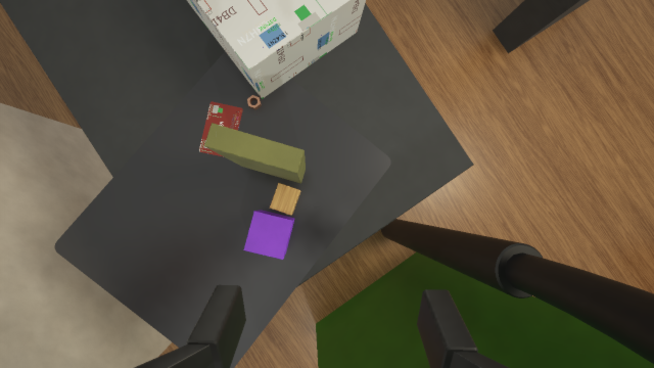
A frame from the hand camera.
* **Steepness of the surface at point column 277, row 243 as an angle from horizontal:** 0 deg
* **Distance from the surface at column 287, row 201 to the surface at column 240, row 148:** 14.2cm
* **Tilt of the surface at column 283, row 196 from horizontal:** 0 deg
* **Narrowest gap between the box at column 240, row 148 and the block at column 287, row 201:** 1.0cm
